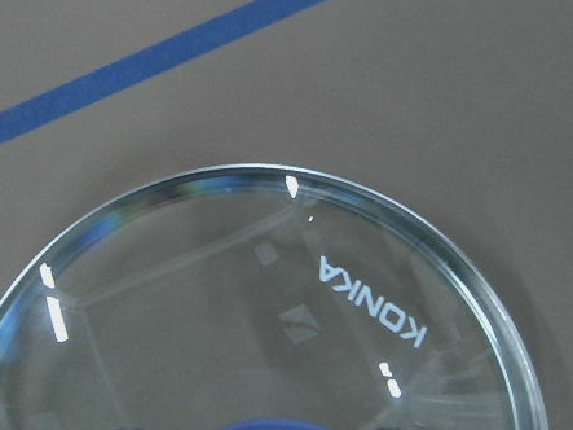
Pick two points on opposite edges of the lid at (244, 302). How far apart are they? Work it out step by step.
True size ≈ 16.3 cm
Edge pixels: (0, 302), (498, 302)
Apparent size = 498 - 0 = 498 px
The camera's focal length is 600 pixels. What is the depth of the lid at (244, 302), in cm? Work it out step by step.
Distance = focal length × true size / apparent size = 600 × 16.3 / 498 = 19.6 cm
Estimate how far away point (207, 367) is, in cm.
19.8
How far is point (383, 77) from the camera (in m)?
0.210
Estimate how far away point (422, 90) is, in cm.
21.0
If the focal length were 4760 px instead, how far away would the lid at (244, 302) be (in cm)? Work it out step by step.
Distance = focal length × true size / apparent size = 4760 × 16.3 / 498 = 155.8 cm
